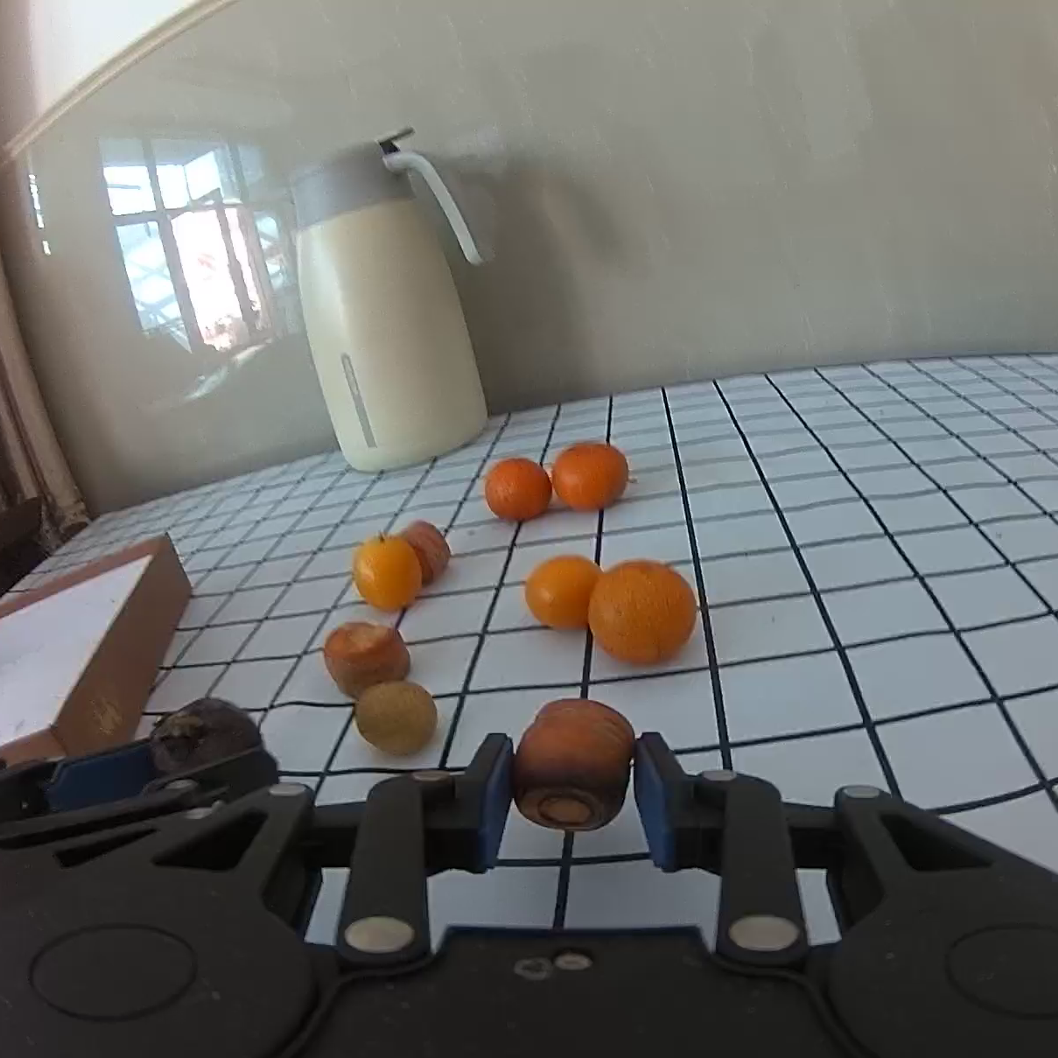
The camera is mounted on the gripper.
By true physical size, the smaller of the small tan fruit near (x=397, y=717) and the big orange near (x=641, y=602) is the small tan fruit.
If the big orange near (x=641, y=602) were picked up and set down at the grey lid, it would have traveled across the image to the left.
the on-screen vertical direction for getting the big orange near (x=641, y=602) to the grey lid is up
direction to move the small tan fruit near (x=397, y=717) to reach the big orange near (x=641, y=602), left or right: right
In image terms, the vertical direction the grey lid must move to reach the small tan fruit near (x=397, y=717) is down.
toward the grey lid, the camera-relative depth direction for the small tan fruit near (x=397, y=717): farther
the depth move for the big orange near (x=641, y=602) to reach the grey lid, relative to the camera, is farther
